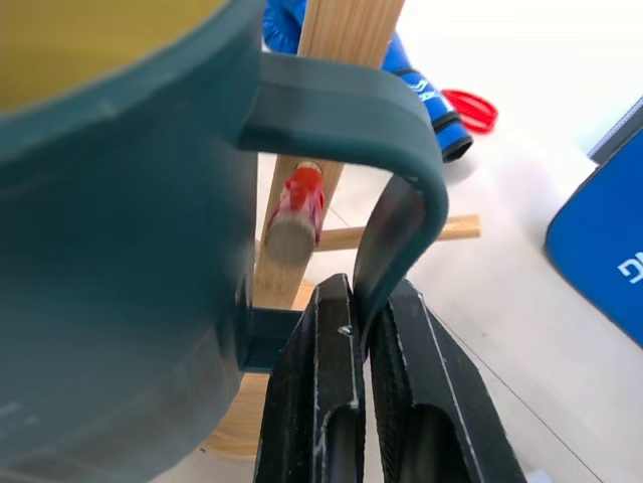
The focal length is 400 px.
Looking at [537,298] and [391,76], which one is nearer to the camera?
[391,76]

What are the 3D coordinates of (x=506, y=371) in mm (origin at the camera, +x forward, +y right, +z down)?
(273, 132, 91)

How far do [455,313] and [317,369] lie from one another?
10.18 inches

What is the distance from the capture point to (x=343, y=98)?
5.9 centimetres

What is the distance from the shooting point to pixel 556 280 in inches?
13.67

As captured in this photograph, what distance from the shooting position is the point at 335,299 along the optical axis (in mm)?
76

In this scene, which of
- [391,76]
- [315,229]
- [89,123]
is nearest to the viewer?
[89,123]

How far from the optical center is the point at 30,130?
0.038 m

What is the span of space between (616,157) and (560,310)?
127mm

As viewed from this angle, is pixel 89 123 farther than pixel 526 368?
No

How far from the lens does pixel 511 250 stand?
0.356m

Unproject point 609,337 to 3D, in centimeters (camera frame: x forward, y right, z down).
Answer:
(32.0, 23.9, 7.9)

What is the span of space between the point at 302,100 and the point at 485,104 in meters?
0.529

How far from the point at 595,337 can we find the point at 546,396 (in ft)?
0.293

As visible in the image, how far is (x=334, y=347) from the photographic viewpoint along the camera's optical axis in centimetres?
6.6

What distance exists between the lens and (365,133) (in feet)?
0.185

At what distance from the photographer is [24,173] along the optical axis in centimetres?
4.2

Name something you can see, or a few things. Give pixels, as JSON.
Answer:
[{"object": "red-tipped peg", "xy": [294, 206]}]
